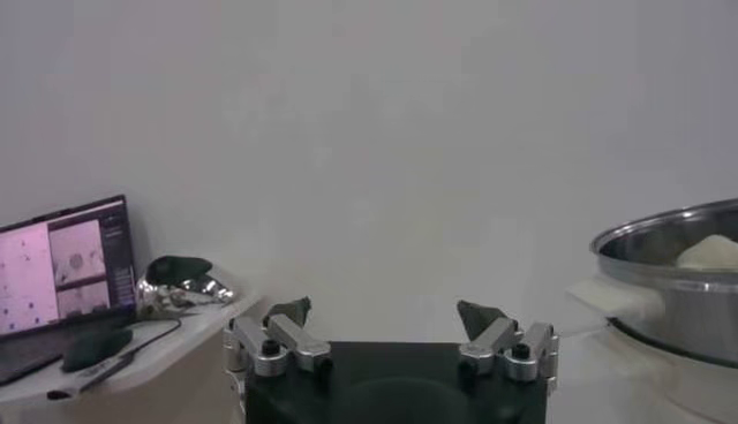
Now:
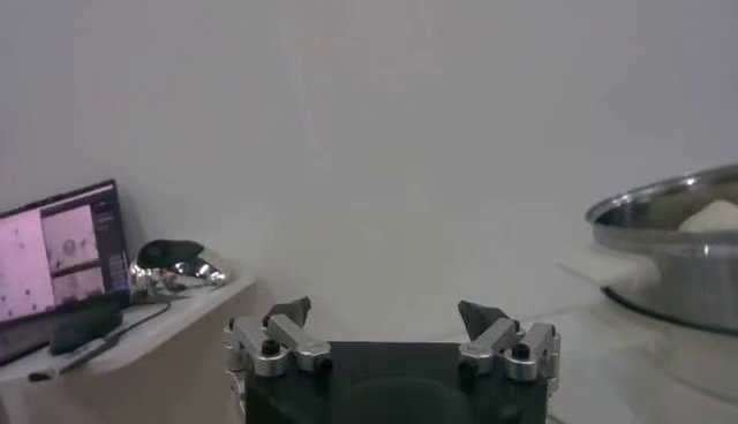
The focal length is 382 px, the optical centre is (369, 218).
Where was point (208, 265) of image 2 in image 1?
[215, 282]
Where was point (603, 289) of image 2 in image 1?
[610, 319]
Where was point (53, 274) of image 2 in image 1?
[58, 288]
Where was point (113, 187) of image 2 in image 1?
[123, 202]
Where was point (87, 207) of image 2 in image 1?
[95, 222]
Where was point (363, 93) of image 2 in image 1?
[373, 118]
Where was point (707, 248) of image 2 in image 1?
[707, 284]
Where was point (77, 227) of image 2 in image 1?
[85, 241]
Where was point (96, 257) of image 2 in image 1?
[103, 271]
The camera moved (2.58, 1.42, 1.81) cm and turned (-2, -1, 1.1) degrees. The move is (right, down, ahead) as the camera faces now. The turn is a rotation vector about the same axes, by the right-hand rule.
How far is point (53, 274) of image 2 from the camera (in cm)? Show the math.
Match in image 1: (58, 288)
Lens distortion: small
With the camera's turn undone = (58, 288) rotated by (2, 1, -1.1) degrees = (72, 279)
Parallax in x = 72 - 53 = 19 px
Pixels from centre = 72 - 369 = -297 px
Depth = (focal length × move right - pixels from centre × move ahead) / parallax = (382 × 2.58 - (-297) × 1.81) / 19 = (985.56 - (-537.57)) / 19 = 1523.13 / 19 = 80.2 cm
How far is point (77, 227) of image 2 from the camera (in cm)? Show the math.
Match in image 1: (85, 241)
Lens distortion: small
With the camera's turn undone = (85, 241) rotated by (2, 1, -1.1) degrees = (96, 233)
Parallax in x = 96 - 77 = 19 px
Pixels from centre = 96 - 369 = -273 px
Depth = (focal length × move right - pixels from centre × move ahead) / parallax = (382 × 2.58 - (-273) × 1.81) / 19 = (985.56 - (-494.13)) / 19 = 1479.69 / 19 = 77.9 cm
